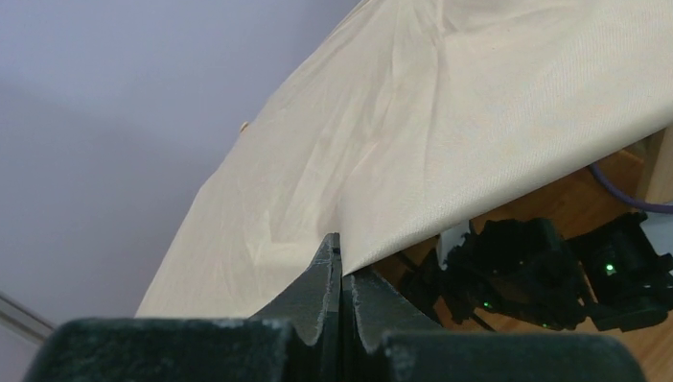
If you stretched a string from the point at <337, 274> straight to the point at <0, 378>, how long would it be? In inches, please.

They're about 29.1in apart.

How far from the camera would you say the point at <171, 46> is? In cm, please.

Depth: 64.1cm.

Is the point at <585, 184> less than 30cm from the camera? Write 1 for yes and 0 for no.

0

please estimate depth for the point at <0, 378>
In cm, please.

Close to 60.2cm.

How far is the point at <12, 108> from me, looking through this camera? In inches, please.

Somewhere near 22.9in.

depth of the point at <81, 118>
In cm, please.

Looks like 62.7cm.

